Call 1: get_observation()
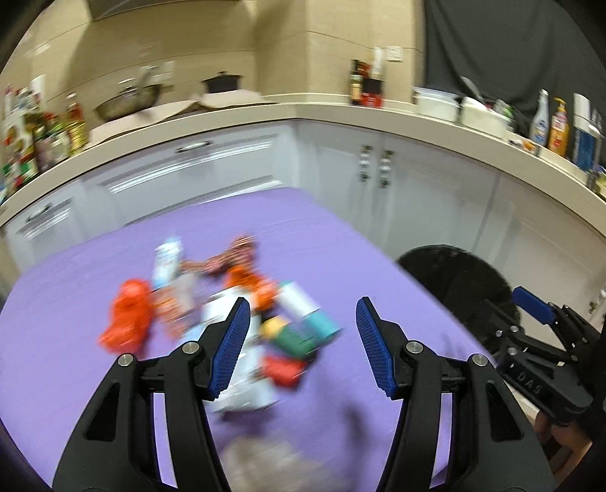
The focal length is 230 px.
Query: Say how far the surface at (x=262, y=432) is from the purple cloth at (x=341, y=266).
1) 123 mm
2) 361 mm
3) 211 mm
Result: 3
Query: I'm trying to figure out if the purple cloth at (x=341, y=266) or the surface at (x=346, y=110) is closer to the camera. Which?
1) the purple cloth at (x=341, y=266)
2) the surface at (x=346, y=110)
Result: 1
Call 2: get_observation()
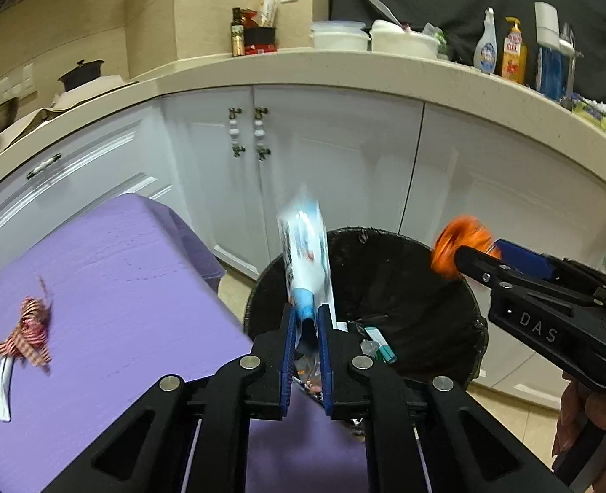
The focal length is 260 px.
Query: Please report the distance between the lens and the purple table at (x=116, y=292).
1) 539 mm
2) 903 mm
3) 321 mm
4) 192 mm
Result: 4
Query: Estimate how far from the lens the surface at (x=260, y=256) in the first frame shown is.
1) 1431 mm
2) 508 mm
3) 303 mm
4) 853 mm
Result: 3
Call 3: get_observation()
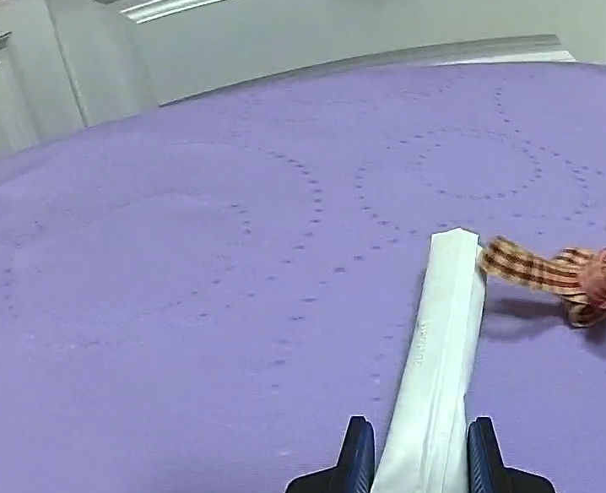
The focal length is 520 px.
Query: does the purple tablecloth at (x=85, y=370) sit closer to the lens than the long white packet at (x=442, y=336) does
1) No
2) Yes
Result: 1
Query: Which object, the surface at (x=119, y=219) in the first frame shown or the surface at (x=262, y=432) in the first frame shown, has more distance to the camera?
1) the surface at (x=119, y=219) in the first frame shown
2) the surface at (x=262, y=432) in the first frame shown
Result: 1
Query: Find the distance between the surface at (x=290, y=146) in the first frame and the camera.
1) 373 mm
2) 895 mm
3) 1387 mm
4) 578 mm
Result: 2
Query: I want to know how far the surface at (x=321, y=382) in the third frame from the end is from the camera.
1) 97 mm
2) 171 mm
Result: 2
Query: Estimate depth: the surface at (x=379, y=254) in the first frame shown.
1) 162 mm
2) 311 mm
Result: 2
